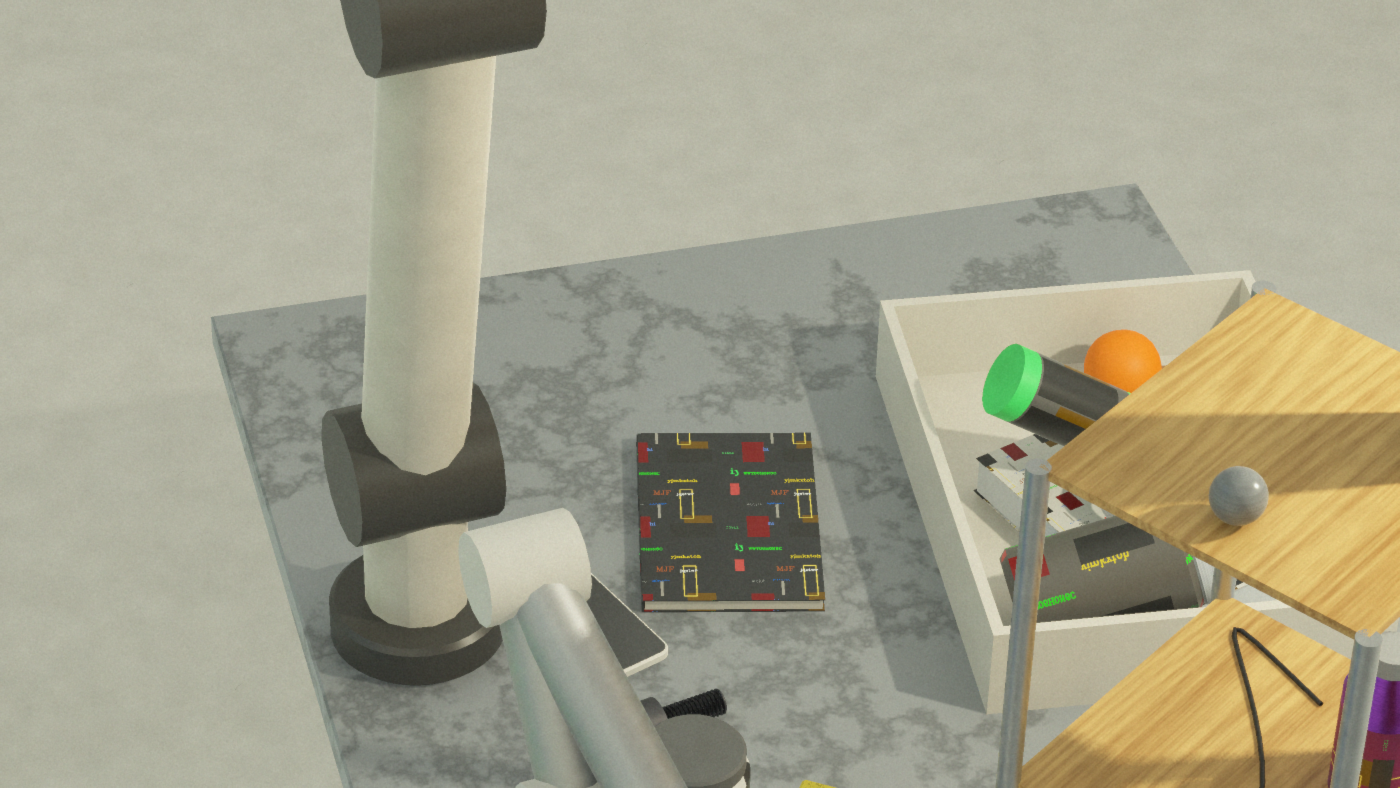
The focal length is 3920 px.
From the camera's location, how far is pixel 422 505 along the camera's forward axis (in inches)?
107.52

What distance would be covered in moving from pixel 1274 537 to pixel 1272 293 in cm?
23.2

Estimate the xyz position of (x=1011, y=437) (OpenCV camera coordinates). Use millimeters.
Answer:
(243, 34, 3056)

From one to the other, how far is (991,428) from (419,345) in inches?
23.97

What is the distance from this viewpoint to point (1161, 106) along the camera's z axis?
4847mm

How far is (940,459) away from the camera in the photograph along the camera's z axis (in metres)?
2.92

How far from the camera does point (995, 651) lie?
2772 millimetres

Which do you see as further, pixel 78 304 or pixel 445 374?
pixel 78 304

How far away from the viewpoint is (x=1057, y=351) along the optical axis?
3122 millimetres

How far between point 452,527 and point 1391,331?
1.98 meters

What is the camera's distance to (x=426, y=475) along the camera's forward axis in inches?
107.24

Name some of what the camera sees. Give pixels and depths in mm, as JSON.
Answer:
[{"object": "book", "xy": [728, 523], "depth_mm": 2952}]

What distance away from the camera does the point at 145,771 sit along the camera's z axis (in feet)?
12.70

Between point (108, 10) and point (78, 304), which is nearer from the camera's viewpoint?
point (78, 304)

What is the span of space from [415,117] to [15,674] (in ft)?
5.46

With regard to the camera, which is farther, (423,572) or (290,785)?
(290,785)

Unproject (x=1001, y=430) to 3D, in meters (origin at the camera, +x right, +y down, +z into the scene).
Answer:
(0.236, 0.029, 3.062)

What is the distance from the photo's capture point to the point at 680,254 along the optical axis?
3244 mm
